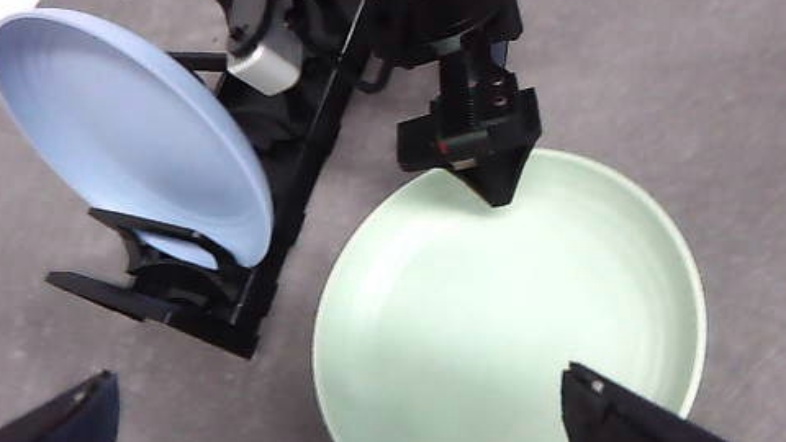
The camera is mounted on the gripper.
Which one is less far from the gripper tips: the pale green plate located at 510,341 or the blue plate located at 118,135?
Answer:
Looks like the pale green plate.
